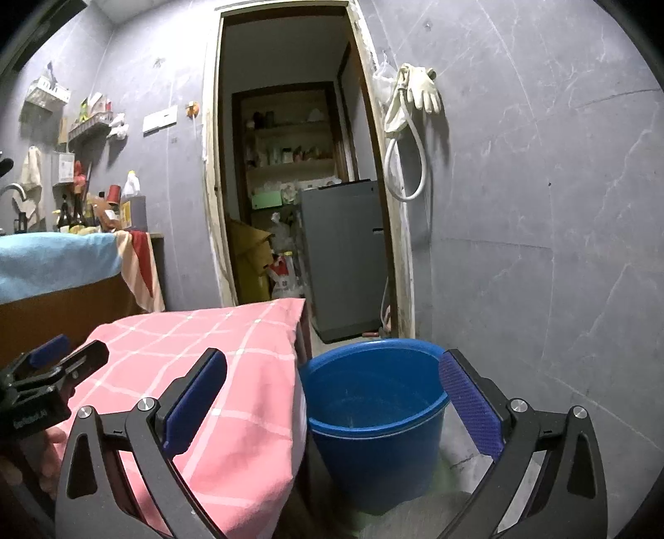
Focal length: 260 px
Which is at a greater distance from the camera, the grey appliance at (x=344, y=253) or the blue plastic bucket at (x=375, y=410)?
grey appliance

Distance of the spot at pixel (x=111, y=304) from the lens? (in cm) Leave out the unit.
50.0

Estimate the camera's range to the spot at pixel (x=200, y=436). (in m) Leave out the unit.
0.187

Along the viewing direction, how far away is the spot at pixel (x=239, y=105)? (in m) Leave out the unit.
1.864

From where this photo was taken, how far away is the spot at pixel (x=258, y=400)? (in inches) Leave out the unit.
9.6

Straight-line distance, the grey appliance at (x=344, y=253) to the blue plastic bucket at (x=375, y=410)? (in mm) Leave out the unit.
936

